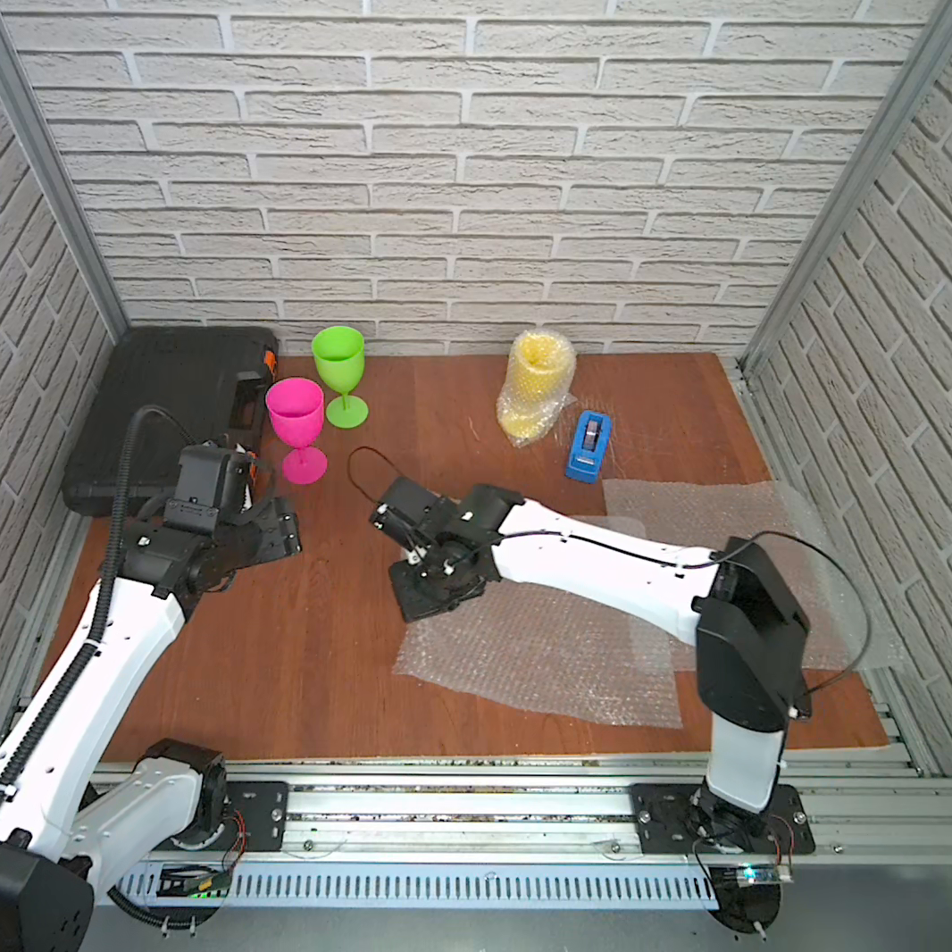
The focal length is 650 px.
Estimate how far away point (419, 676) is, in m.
0.77
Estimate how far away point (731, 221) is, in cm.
104.6
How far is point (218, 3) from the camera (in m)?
0.80
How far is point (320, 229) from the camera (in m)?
1.06
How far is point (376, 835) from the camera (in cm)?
74.6
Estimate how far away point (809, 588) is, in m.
0.92
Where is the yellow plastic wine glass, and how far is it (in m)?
(538, 384), 1.001 m
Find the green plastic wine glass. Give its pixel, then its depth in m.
(340, 352), 1.040 m
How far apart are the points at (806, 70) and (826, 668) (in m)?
0.80
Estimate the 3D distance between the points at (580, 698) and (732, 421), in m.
0.59
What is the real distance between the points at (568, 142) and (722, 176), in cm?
25.0
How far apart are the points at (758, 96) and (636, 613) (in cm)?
76.9
